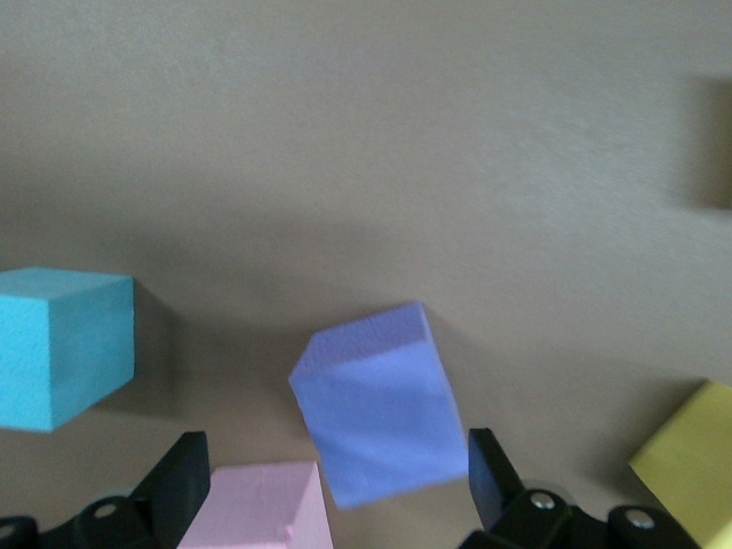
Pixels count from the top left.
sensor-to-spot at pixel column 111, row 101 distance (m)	0.22
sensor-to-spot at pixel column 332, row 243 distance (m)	0.23
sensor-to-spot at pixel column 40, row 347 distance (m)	0.18
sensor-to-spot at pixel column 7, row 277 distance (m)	0.21
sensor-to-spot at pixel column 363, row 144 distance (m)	0.22
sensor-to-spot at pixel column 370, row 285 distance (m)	0.23
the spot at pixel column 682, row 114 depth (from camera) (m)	0.20
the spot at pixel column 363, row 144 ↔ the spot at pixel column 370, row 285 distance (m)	0.07
